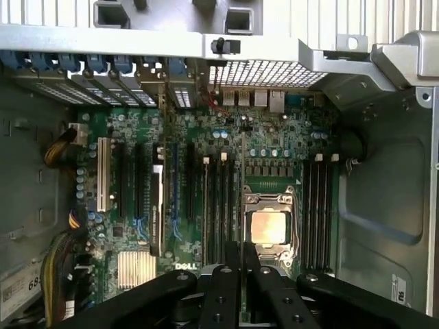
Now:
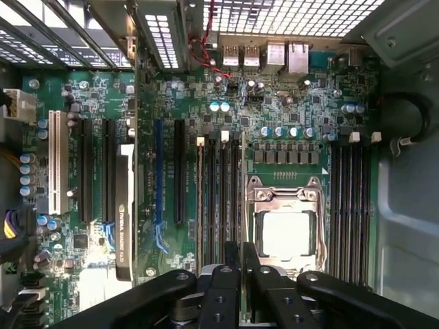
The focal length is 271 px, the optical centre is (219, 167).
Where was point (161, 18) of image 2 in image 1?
[183, 88]
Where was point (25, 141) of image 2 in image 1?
[79, 158]
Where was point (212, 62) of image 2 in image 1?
[215, 102]
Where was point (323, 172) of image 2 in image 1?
[297, 182]
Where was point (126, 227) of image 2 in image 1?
[157, 220]
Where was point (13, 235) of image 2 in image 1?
[77, 226]
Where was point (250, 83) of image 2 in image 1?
[243, 117]
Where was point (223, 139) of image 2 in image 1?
[222, 158]
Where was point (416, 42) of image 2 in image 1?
[351, 99]
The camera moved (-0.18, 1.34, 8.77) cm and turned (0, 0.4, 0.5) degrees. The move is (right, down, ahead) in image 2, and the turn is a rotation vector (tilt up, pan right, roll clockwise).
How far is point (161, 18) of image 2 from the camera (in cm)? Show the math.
Match in image 1: (183, 88)
Lens distortion: small
Without the rotation = (183, 88) rotated by (0, -0.4, -0.5) degrees = (180, 88)
Parallax in y = 88 − 18 = 70 px
Pixels from centre = 88 − 167 = -79 px
Depth = (focal length × move down − pixels from centre × move ahead) / parallax = (271 × 1.34 − (-79) × 8.77) / 70 = (363.14 − (-692.83)) / 70 = 1055.97 / 70 = 15.1 cm
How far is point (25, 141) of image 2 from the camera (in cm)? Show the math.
Match in image 1: (79, 158)
Lens distortion: small
Without the rotation = (79, 158) rotated by (0, -0.4, -0.5) degrees = (77, 159)
Parallax in x = 77 − 25 = 52 px
Pixels from centre = 77 − 219 = -142 px
Depth = (focal length × move right − pixels from centre × move ahead) / parallax = (271 × (-0.18) − (-142) × 8.77) / 52 = (-48.78 − (-1245.34)) / 52 = 1196.56 / 52 = 23.0 cm
